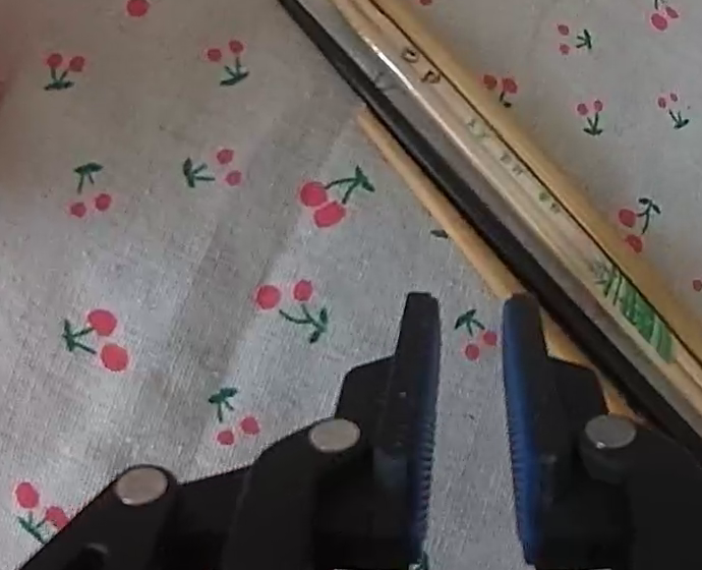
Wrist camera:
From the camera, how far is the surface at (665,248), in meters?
Around 0.165 m.
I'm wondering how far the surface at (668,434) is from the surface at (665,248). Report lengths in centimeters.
About 5.4 cm, straight-line.
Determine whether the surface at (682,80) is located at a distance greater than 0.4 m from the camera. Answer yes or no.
No
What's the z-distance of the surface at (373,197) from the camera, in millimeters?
Around 150 mm.
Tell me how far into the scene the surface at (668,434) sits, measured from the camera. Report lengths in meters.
Its depth is about 0.155 m.
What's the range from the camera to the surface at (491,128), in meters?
Somewhere near 0.155 m.
